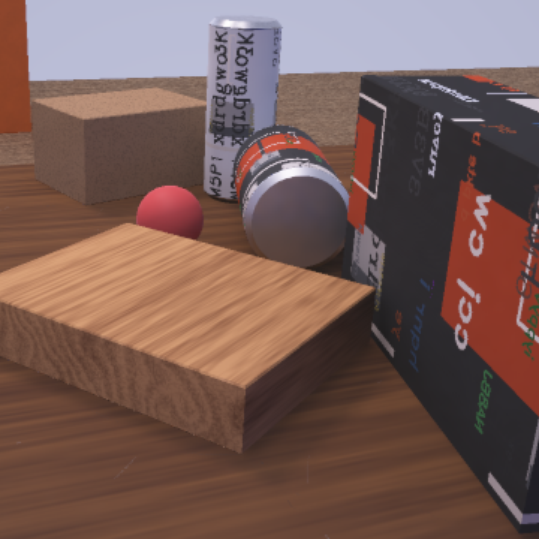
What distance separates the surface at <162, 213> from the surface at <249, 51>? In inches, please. 6 in
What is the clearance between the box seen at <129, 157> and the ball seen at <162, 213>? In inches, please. 4 in
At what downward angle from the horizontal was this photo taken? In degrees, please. 22°
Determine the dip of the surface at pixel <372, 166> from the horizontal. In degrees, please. 90°
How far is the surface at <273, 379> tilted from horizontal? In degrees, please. 89°
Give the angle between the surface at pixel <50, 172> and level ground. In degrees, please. 90°
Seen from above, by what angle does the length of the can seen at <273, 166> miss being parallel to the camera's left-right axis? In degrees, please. 84°
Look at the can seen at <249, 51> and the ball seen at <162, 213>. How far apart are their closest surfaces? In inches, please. 4 in
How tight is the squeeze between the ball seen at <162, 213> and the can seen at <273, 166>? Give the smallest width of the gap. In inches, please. 1 in
